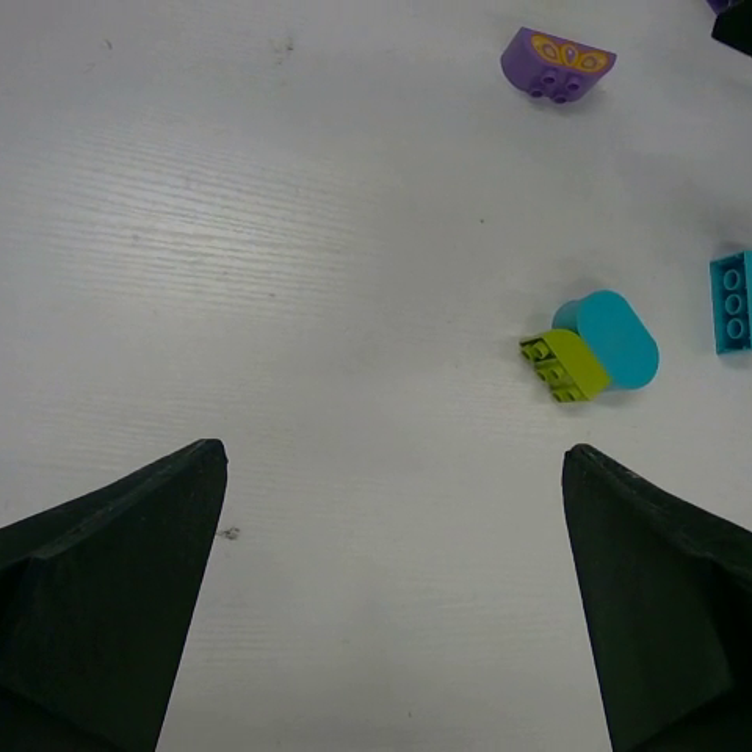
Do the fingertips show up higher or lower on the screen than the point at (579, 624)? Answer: higher
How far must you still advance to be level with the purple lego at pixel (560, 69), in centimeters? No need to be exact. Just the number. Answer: 29
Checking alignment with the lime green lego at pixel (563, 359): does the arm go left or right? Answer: right
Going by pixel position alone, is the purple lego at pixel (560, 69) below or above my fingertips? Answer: above
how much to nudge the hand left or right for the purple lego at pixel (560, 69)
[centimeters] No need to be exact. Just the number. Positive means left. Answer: -9
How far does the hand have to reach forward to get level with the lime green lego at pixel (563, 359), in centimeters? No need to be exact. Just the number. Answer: 15
